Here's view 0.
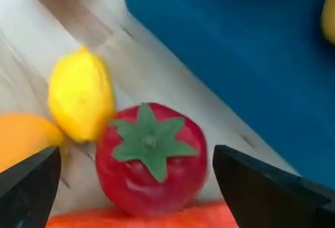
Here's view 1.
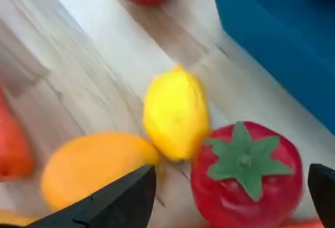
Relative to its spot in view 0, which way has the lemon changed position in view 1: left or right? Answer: Right.
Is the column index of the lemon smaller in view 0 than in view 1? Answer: Yes.
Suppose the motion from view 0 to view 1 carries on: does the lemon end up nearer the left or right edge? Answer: Right.
